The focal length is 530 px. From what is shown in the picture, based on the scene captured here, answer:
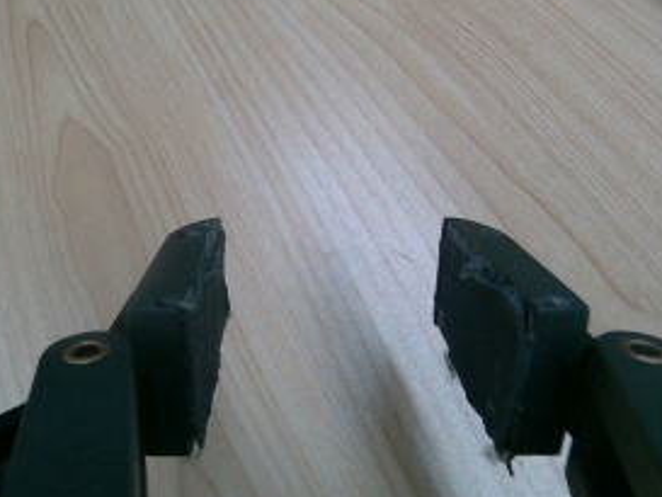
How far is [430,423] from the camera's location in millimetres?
141

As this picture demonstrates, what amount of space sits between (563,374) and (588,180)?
0.368ft

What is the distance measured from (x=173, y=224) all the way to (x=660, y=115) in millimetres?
164

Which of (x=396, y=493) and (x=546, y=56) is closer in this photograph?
(x=396, y=493)

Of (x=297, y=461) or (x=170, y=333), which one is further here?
(x=297, y=461)

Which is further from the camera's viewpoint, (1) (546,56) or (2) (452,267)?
(1) (546,56)

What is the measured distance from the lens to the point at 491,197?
0.552ft

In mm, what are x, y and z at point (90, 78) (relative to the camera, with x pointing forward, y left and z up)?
(194, 92, 65)

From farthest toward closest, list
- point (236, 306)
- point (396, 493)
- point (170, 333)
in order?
point (236, 306) > point (396, 493) > point (170, 333)

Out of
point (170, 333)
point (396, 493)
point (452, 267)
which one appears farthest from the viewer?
point (396, 493)

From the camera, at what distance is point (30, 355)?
15.0 cm

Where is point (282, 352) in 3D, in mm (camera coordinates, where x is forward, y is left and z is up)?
(149, 14, -29)

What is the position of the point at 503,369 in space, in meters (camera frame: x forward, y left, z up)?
(0.081, -0.025, -0.018)

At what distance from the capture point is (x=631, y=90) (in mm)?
185

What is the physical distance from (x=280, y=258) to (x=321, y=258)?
13 mm

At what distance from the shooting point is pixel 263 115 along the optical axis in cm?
18.4

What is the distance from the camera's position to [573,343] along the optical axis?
75 millimetres

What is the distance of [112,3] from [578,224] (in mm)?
196

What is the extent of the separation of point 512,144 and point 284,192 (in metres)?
0.08

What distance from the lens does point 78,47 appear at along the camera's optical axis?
20.1 centimetres

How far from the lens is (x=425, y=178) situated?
17.2 cm

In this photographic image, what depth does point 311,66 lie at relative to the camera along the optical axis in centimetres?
19.3
